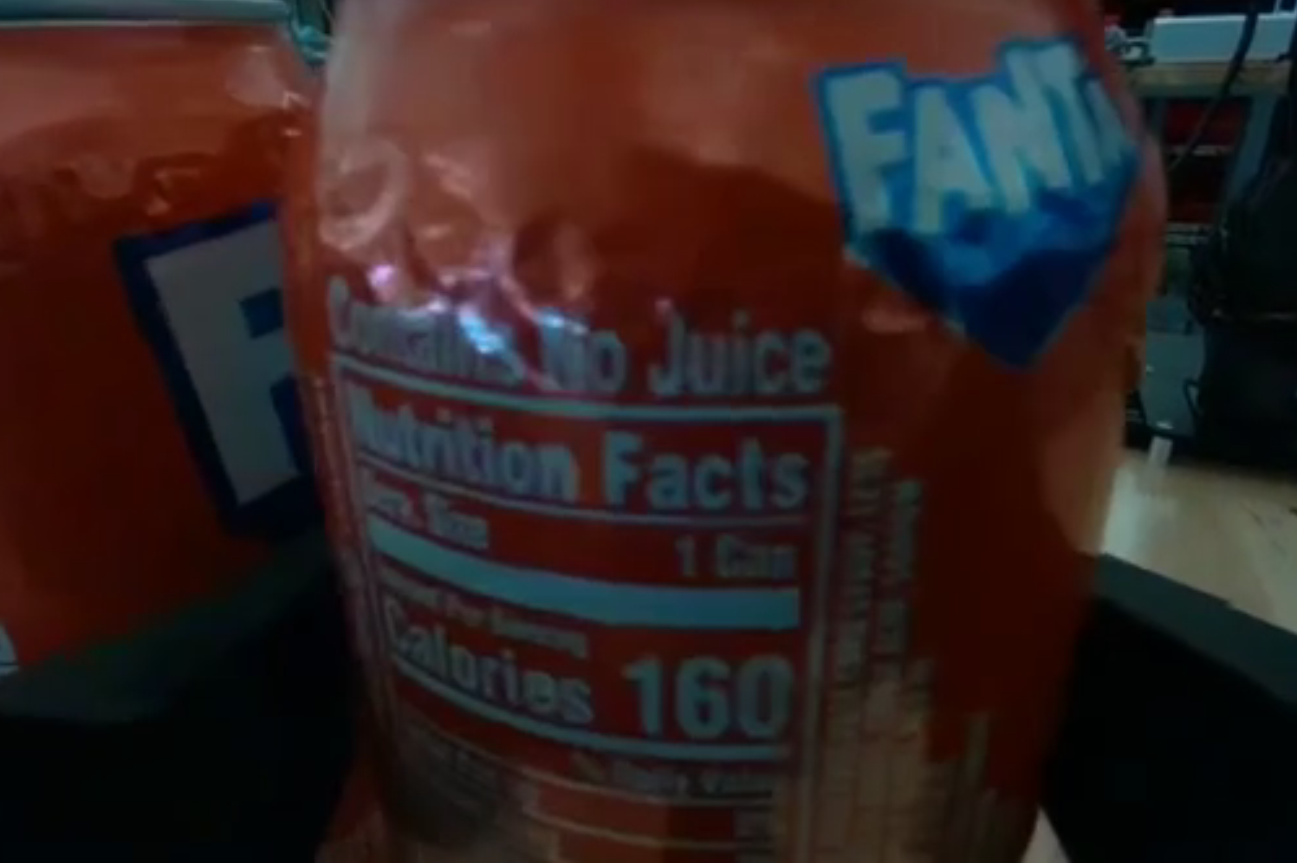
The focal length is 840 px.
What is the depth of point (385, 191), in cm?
6.0
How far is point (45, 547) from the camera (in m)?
0.087
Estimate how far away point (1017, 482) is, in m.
0.062
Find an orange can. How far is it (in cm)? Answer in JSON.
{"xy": [710, 396], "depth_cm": 5.6}
